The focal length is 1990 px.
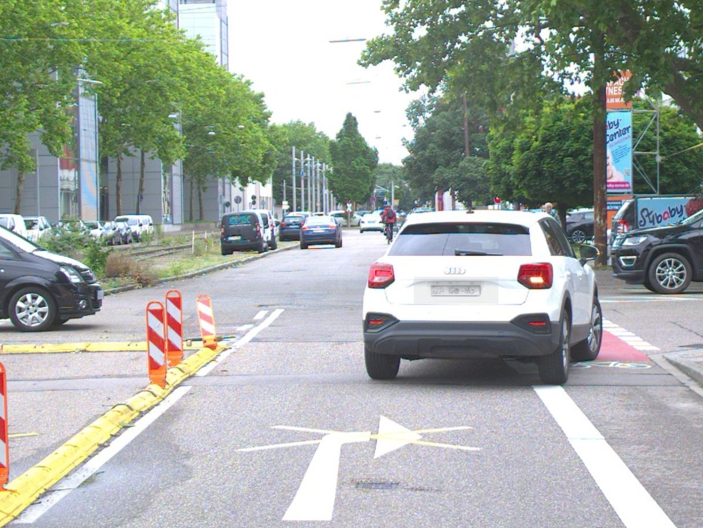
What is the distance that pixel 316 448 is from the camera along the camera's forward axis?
518 inches

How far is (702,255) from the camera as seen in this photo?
3251 cm

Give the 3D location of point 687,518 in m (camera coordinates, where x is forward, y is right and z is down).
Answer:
(10.27, 1.74, 1.31)

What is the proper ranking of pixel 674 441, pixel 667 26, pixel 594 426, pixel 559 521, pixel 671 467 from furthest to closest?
pixel 667 26 → pixel 594 426 → pixel 674 441 → pixel 671 467 → pixel 559 521

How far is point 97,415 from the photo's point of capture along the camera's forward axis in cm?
1562

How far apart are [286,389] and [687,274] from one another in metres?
16.3

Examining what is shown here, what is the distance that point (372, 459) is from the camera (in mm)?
12613

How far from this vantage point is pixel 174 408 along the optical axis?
1610 cm

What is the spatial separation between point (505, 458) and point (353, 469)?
1.10 metres

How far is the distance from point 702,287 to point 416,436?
19.3 metres

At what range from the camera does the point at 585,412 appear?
15547mm

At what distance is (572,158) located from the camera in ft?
208

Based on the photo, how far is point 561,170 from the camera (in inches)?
2515

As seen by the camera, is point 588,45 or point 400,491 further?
point 588,45

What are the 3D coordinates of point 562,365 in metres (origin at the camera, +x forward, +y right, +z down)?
(16.86, 1.80, 0.86)

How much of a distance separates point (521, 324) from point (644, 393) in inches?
51.0

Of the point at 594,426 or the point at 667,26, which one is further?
the point at 667,26

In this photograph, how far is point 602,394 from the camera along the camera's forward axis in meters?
16.9

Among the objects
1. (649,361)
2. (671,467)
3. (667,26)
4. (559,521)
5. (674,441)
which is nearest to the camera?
(559,521)

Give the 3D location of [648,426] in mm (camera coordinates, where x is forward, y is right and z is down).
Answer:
(14584, 2186, 1191)

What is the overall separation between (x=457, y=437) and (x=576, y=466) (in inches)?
67.6

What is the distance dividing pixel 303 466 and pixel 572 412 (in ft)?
12.5

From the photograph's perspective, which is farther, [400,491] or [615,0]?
[615,0]
